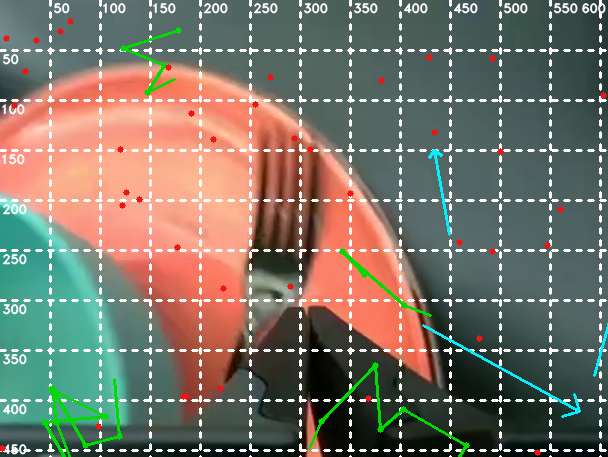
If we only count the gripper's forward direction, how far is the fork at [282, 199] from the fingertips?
approx. 6.9 cm

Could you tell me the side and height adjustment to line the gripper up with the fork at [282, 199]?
left by 0.1 cm, up by 1.1 cm

